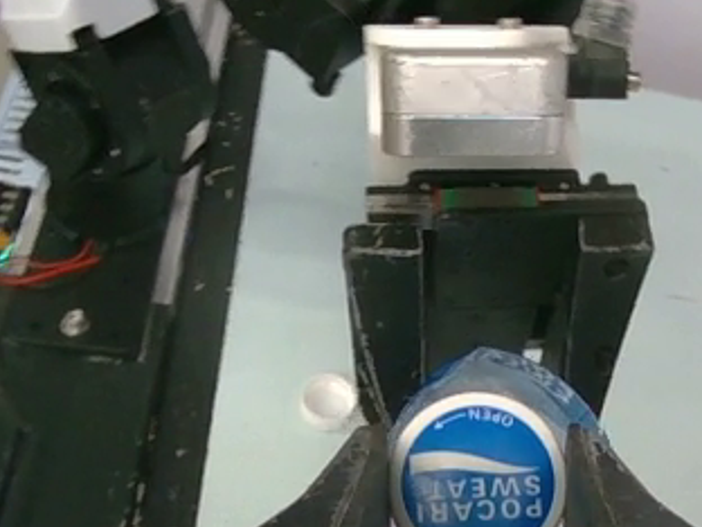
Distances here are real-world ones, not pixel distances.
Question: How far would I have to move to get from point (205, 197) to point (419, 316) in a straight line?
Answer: ~0.371m

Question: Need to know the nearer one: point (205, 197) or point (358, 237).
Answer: Point (358, 237) is nearer the lens.

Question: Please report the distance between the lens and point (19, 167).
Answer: I'd estimate 0.588m.

